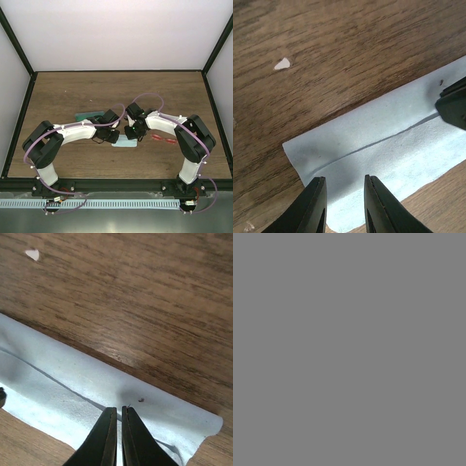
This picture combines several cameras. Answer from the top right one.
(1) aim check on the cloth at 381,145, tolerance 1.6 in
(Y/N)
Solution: Y
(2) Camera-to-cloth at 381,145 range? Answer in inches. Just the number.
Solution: 4
